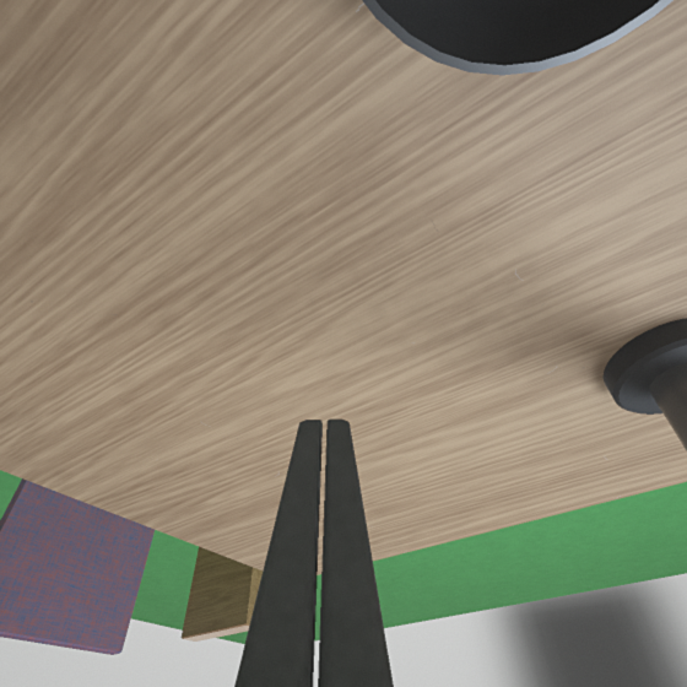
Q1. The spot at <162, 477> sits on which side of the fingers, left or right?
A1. Left, I think.

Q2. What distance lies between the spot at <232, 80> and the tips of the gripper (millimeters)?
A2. Around 167 millimeters to the spot at <232, 80>.

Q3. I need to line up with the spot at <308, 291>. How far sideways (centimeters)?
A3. Just about 1.7 centimeters left.

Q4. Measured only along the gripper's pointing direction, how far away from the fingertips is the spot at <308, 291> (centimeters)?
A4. Close to 16.3 centimeters.

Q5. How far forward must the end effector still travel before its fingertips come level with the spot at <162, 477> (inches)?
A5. 6.7 inches from the fingertips.

